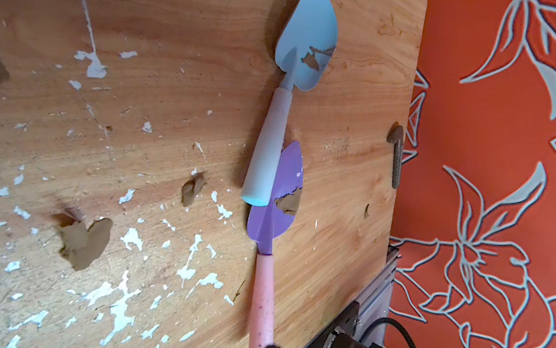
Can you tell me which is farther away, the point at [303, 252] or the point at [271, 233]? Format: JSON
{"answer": "point at [303, 252]"}
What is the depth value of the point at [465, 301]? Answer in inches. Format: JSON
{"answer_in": 26.5}
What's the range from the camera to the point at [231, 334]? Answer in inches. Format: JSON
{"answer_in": 13.3}
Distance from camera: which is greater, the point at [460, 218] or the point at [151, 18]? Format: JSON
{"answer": "point at [460, 218]"}
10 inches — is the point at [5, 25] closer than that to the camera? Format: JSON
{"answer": true}
